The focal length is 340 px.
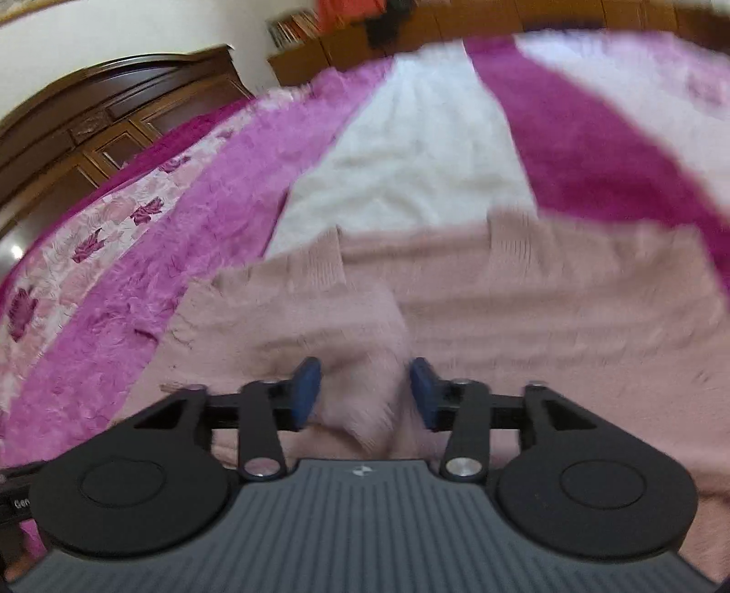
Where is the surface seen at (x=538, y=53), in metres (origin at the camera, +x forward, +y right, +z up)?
(0.703, 0.489, 0.654)

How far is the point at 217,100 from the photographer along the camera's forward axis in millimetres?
1391

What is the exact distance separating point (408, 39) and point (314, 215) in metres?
2.025

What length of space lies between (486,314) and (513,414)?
11.7cm

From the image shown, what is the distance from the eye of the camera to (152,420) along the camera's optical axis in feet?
0.226

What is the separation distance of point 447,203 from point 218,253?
277 millimetres

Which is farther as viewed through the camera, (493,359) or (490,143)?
(490,143)

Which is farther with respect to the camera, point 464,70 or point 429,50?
point 429,50

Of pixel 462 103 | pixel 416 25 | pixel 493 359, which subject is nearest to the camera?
pixel 493 359

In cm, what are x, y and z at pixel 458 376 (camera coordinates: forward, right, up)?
(17.0, 4.9, -4.7)

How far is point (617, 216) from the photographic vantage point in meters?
0.220

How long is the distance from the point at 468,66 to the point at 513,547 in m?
0.971

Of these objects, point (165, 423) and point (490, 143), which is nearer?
point (165, 423)

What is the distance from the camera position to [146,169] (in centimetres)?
79.5

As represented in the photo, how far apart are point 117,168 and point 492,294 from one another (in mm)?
1234

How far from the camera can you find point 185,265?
1.315ft

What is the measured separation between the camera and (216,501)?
0.044 meters

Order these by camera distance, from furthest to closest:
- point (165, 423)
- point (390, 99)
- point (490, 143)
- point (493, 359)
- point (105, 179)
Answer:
1. point (105, 179)
2. point (390, 99)
3. point (490, 143)
4. point (493, 359)
5. point (165, 423)

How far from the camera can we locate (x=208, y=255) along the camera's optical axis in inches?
15.87

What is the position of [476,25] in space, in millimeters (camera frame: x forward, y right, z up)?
(1565, 689, 1600)

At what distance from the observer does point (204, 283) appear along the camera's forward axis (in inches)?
12.96

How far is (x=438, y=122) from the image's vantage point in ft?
1.523

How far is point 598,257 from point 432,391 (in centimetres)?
17.9
